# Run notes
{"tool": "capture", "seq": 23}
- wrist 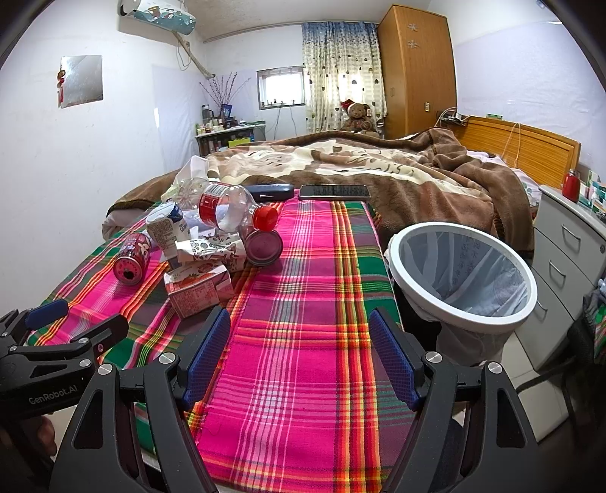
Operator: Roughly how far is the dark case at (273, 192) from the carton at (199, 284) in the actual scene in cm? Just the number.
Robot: 32.4
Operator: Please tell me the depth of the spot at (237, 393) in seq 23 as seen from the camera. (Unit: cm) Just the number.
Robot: 15.6
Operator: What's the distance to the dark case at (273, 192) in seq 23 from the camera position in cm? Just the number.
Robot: 50.1
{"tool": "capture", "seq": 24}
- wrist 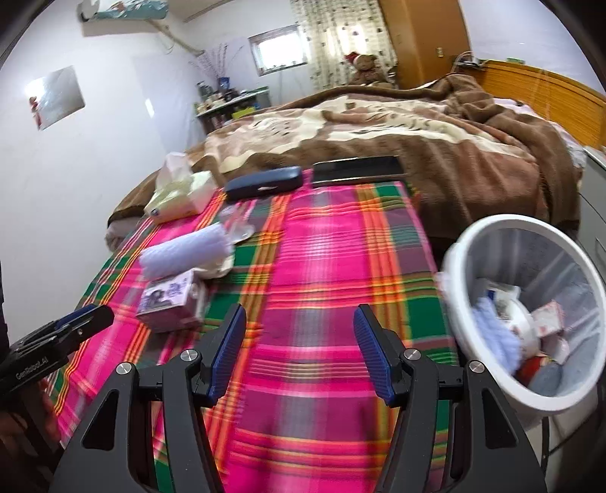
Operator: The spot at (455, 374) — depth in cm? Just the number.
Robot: 6.3
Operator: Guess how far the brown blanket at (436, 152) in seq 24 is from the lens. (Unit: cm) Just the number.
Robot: 48.3
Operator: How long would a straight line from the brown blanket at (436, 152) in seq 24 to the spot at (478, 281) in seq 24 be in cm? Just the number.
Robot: 39.6
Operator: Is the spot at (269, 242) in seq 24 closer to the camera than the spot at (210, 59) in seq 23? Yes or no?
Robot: yes
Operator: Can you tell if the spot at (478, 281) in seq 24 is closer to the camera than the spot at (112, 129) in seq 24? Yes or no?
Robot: yes
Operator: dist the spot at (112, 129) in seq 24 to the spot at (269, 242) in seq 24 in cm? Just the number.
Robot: 169.4
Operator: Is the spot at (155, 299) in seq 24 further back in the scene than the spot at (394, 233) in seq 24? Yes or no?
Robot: no
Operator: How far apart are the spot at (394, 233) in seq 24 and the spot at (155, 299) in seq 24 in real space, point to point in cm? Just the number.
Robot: 26.7
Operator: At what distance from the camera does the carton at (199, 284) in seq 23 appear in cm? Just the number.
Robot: 22.5
